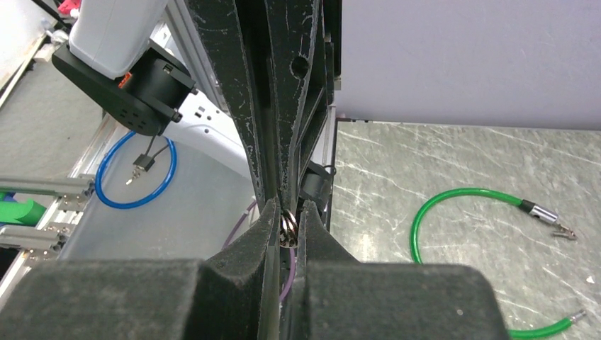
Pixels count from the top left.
the depth at the point at (6, 129)?
Answer: 190.3 cm
What distance is there between the point at (45, 144) and the point at (230, 183)?
Answer: 181.9 cm
What is the depth value of the point at (273, 74)?
Answer: 13.7 cm
how far is the point at (273, 74) from the point at (217, 139) in real life
Answer: 28.0 cm
Which object lies further away from the lens, the point at (230, 183) or the point at (217, 139)?
Answer: the point at (230, 183)
